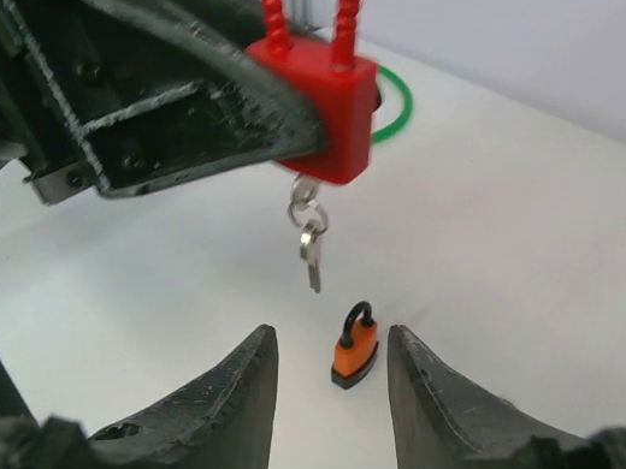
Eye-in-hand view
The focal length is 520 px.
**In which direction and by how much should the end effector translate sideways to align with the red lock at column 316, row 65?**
Left: 0.3 cm.

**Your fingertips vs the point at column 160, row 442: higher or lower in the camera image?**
Higher.

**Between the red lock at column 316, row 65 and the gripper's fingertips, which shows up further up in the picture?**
The red lock at column 316, row 65.

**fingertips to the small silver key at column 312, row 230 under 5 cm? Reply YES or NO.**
YES.

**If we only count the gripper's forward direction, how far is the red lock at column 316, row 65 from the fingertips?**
3.8 cm.

